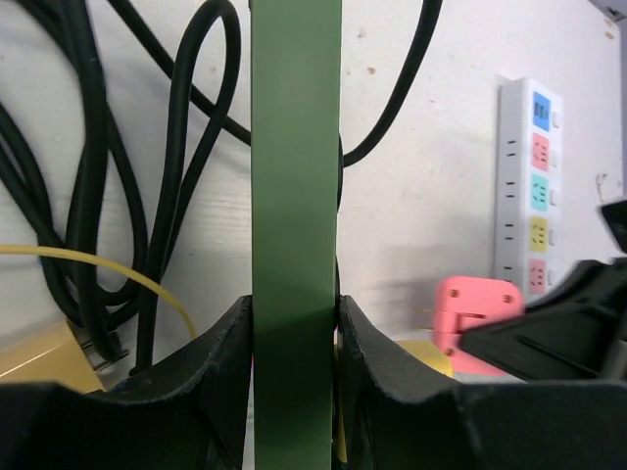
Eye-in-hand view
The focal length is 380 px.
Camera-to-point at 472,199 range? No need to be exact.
365 millimetres
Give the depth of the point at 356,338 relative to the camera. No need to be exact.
99 millimetres
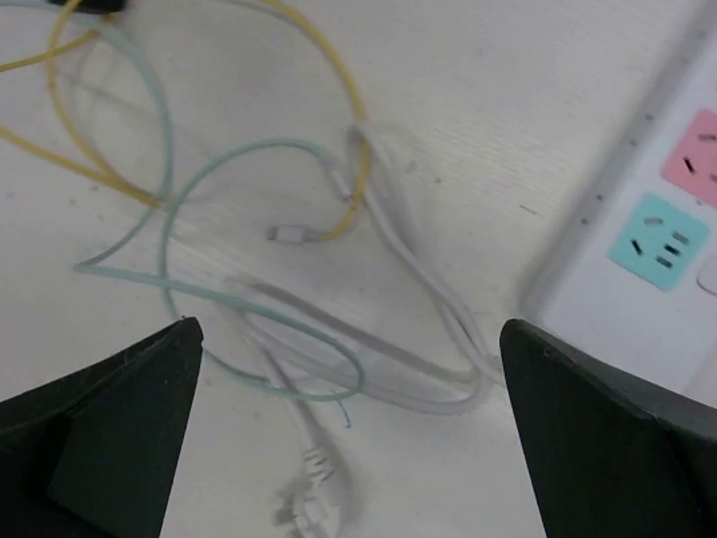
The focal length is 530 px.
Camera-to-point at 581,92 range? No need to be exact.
258 millimetres
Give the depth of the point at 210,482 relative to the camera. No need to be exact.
298 millimetres
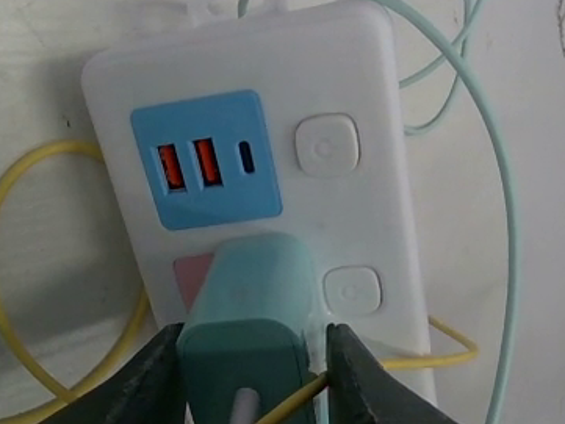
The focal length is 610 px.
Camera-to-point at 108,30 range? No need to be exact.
176 millimetres
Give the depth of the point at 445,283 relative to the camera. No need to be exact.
351 millimetres
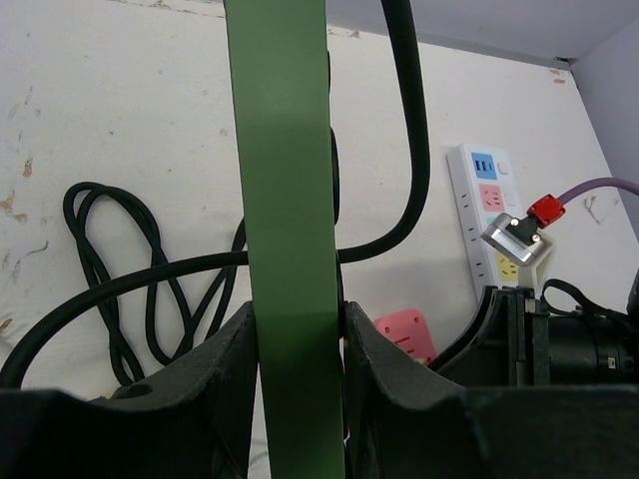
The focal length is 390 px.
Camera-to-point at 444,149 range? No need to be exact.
498 millimetres
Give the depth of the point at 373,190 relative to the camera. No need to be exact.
432 millimetres
